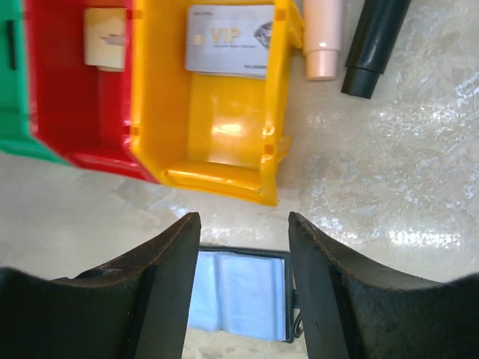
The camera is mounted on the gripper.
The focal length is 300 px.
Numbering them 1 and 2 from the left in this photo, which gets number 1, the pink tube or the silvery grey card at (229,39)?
The silvery grey card

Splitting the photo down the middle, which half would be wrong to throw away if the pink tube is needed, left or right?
Right

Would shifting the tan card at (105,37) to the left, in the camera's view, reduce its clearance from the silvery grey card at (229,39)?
No

